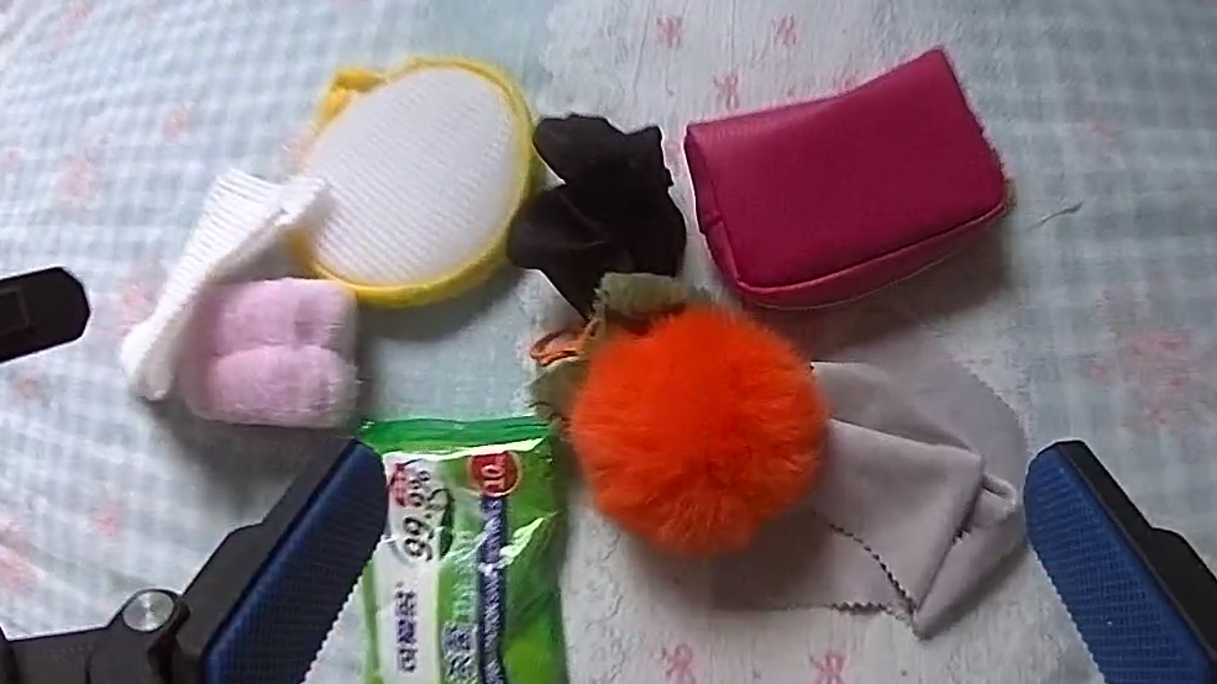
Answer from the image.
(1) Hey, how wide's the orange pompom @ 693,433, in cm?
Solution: 7.1 cm.
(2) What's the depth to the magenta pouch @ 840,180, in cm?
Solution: 23.3 cm.
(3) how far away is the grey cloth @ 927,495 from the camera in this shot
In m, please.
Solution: 0.215 m.
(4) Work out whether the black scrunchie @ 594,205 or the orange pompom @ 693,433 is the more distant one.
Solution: The black scrunchie.
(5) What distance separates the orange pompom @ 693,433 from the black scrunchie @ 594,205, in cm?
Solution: 8.9 cm.
